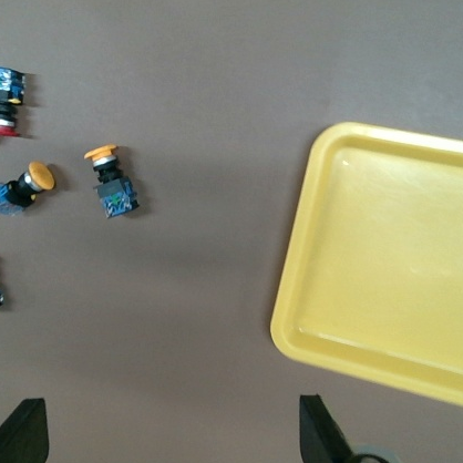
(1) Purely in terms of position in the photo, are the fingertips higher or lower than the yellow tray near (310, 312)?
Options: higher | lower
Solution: lower
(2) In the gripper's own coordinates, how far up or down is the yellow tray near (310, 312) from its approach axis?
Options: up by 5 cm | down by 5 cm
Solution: down by 5 cm
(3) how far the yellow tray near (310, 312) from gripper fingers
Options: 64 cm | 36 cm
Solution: 36 cm
